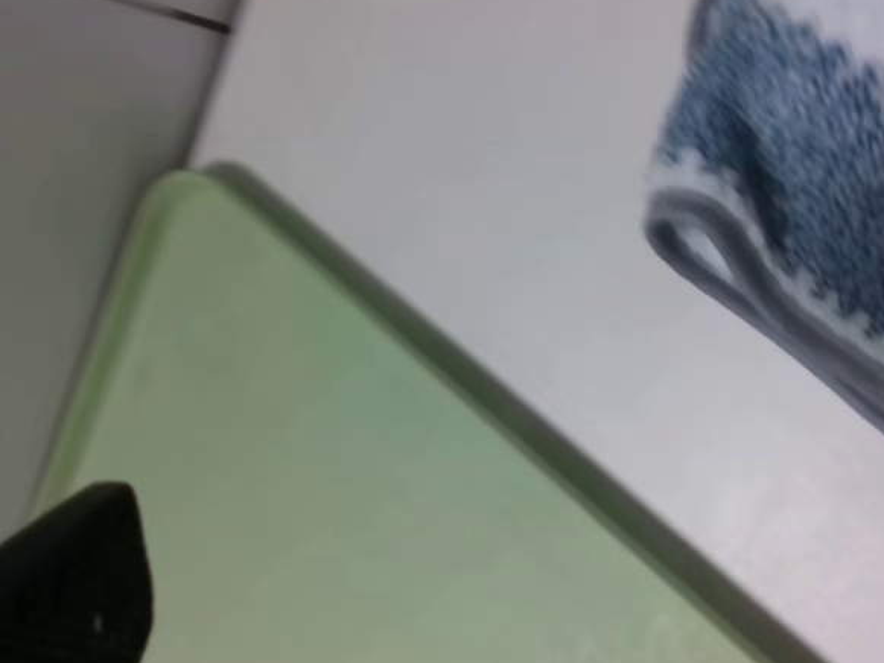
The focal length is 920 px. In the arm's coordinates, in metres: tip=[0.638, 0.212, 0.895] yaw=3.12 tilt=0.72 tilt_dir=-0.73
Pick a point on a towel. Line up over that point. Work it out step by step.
Towel: pixel (813, 169)
Spot straight below the gripper: (805, 449)
Gap right in the image ~ 0.014 m
Gap up in the image ~ 0.064 m
Image right, in the arm's axes = (cos(yaw), sin(yaw)) = (cos(3.12), sin(3.12)) = (-1.000, 0.022)
Image up, in the arm's axes = (-sin(yaw), cos(yaw)) = (-0.022, -1.000)
Move = gap right * image right + gap up * image up = 0.014 * (-1.000, 0.022) + 0.064 * (-0.022, -1.000) = (-0.015, -0.064) m
Target = tip + move = (0.638, 0.212) + (-0.015, -0.064) = (0.623, 0.148) m
Distance to move = sqrt((-0.015)**2 + (-0.064)**2) = 0.066 m
Lined up already (within 0.02 m)? 0.066 >= 0.02, so no
